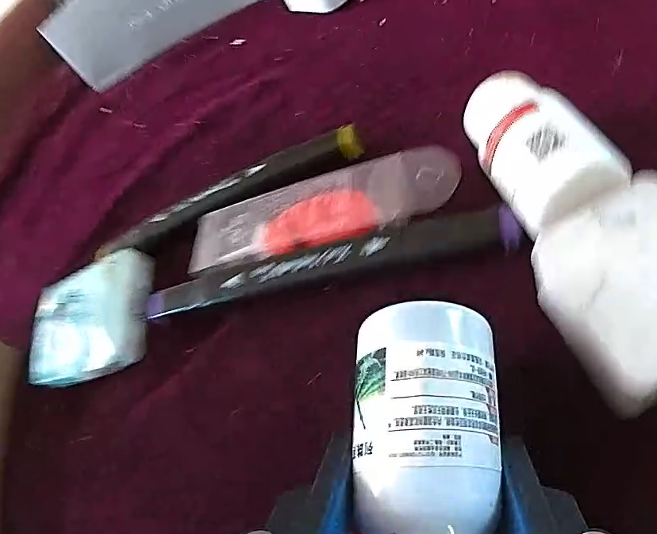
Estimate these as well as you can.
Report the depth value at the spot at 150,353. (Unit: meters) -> 0.202 meters
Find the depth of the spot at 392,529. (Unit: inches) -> 3.4 inches
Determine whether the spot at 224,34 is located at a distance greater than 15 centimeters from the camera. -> yep
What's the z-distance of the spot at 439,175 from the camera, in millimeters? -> 161 millimeters
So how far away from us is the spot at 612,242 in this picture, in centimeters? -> 10.9 centimeters
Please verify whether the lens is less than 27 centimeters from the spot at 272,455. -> yep
